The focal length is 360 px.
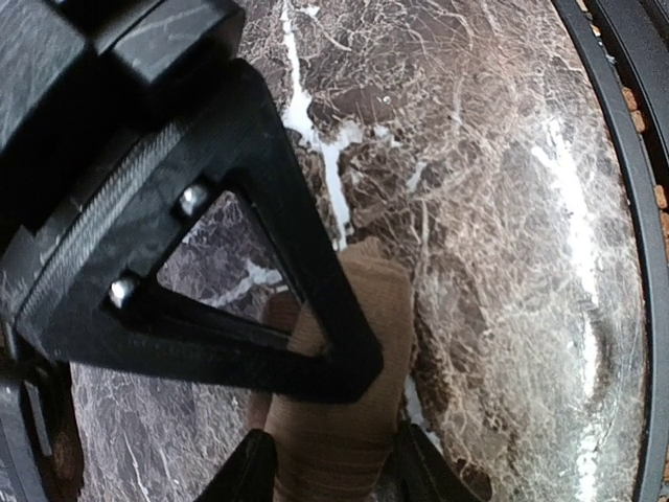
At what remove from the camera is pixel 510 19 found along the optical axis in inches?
4.06

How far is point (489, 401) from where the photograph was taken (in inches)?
3.77

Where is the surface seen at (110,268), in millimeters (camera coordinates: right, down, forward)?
(-36, 3, 53)

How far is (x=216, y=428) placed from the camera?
139 millimetres

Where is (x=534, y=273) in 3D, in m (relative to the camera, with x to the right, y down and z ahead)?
(0.062, 0.006, 0.095)

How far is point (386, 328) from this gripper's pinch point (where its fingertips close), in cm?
3.5

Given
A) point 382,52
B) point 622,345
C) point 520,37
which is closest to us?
point 622,345

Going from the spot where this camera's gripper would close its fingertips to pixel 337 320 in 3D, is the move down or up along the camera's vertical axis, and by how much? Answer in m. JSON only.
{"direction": "up", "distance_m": 0.036}

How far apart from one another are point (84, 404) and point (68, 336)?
0.676 feet

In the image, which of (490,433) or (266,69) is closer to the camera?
(490,433)

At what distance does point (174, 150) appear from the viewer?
54 mm

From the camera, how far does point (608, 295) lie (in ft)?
0.274

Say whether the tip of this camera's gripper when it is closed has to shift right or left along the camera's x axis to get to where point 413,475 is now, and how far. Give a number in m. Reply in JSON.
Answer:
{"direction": "right", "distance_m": 0.017}

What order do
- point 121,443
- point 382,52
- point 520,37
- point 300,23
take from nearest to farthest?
point 520,37
point 382,52
point 300,23
point 121,443

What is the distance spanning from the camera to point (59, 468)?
0.067 meters

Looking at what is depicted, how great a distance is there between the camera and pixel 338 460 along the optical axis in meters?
0.086

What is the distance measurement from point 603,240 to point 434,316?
0.059 meters

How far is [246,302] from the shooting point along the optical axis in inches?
5.45

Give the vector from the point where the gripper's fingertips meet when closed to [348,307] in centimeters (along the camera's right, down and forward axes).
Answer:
(0.3, -3.9, -0.9)

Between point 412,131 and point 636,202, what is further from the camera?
point 412,131

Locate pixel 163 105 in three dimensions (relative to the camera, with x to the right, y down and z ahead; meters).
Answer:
(-0.024, -0.022, 0.047)

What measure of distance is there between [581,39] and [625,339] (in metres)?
0.104

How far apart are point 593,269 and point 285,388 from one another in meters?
0.093

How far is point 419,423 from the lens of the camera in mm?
104

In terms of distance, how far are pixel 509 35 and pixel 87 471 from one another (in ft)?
1.161

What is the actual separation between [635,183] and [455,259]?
66mm

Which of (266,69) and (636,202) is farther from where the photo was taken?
(266,69)
